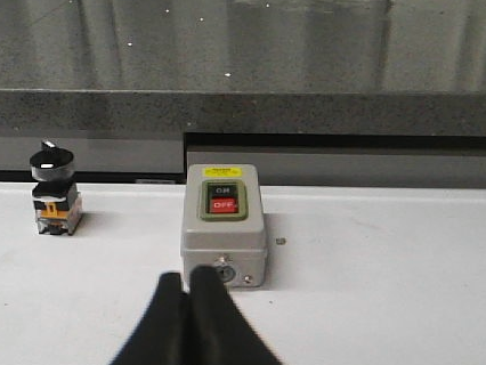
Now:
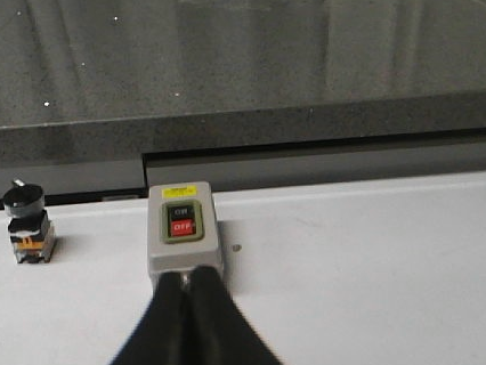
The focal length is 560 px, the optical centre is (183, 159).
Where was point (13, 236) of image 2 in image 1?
[36, 201]
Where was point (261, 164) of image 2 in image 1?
[313, 159]
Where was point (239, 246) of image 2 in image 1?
[283, 240]
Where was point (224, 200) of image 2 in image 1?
[270, 193]
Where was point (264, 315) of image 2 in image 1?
[309, 312]
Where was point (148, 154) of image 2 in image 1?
[191, 134]
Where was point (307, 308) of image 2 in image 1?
[361, 310]
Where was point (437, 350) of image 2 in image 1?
out of view
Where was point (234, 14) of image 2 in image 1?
[292, 14]
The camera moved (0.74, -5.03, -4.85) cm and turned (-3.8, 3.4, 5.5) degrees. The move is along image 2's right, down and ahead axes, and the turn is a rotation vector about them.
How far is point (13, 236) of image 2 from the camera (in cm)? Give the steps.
Match in image 1: (36, 201)
Lens distortion: small
With the camera's turn undone = (36, 201) rotated by (3.8, -3.4, -5.5) degrees = (4, 180)
Disparity in y = 180 - 236 = -56 px
Pixels from centre = 180 - 159 = 21 px
Depth = (focal length * move down - pixels from centre * move ahead) / disparity = (560 * (-5.03) - 21 * (-4.85)) / (-56) = (-2816.8 - (-101.85)) / (-56) = -2714.95 / (-56) = 48.5 cm
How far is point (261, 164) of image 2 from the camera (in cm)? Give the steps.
Match in image 1: (313, 159)
Lens distortion: small
With the camera's turn undone = (313, 159) rotated by (3.8, -3.4, -5.5) degrees = (276, 111)
Disparity in y = 111 - 164 = -53 px
Pixels from centre = 111 - 159 = -48 px
Depth = (focal length * move down - pixels from centre * move ahead) / disparity = (560 * (-5.03) - (-48) * (-4.85)) / (-53) = (-2816.8 - 232.8) / (-53) = -3049.6 / (-53) = 57.5 cm
